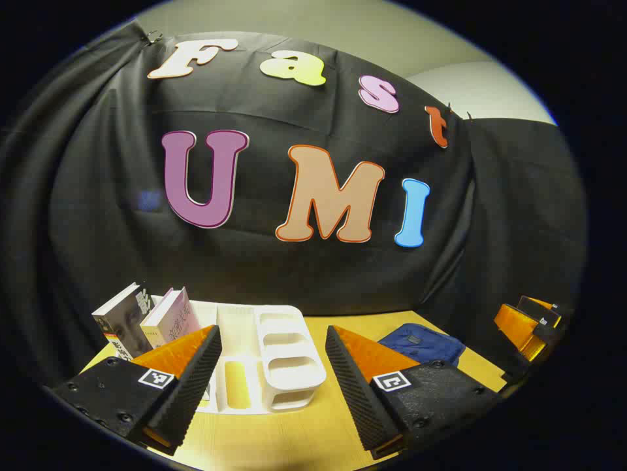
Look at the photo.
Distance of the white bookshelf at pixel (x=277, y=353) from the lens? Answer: 12.2 inches
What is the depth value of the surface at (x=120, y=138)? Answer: 14.4 inches
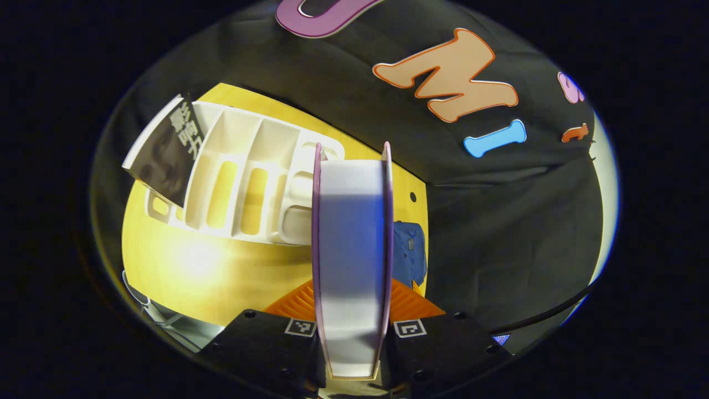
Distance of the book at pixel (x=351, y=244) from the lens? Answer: 3.0 inches
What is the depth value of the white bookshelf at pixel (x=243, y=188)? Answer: 15.7 inches
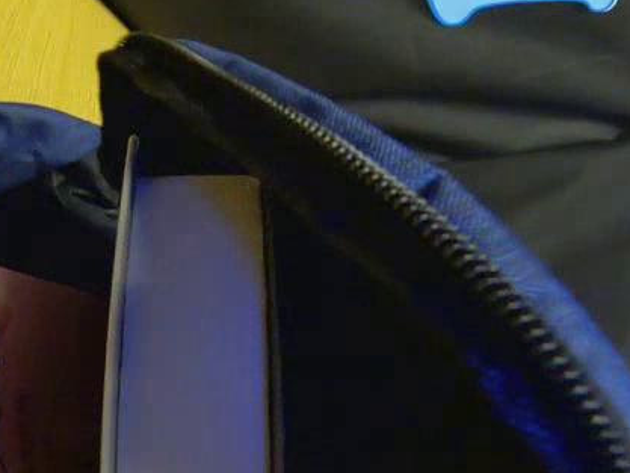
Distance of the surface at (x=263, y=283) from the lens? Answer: 3.8 inches
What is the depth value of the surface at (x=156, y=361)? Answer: 3.3 inches
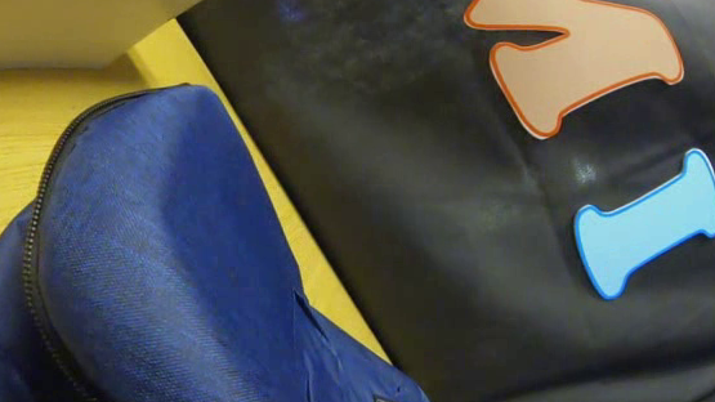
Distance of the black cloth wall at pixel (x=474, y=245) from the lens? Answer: 21.1 inches
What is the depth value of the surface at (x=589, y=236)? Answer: 20.3 inches
